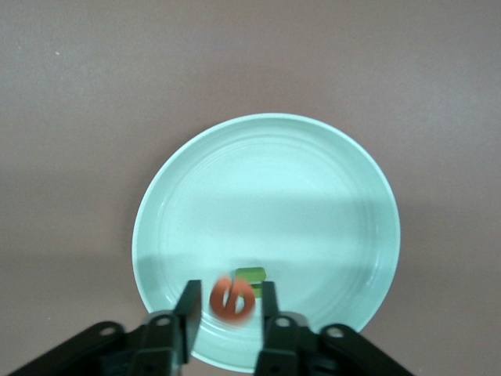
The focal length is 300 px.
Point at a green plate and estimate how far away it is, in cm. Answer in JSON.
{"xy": [275, 192], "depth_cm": 23.4}
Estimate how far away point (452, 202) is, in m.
0.26
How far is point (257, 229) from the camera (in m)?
0.24
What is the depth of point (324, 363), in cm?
10.4
